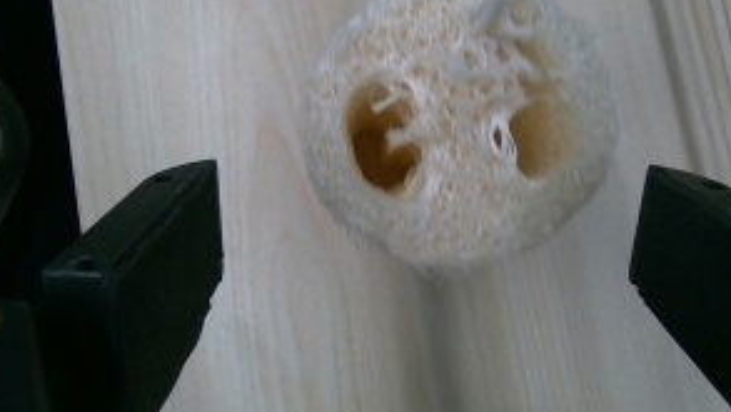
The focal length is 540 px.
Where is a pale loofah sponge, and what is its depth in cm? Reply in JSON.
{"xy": [460, 128], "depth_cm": 10.4}
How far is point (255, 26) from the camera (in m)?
0.192
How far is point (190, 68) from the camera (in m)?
0.192
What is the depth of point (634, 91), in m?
0.184
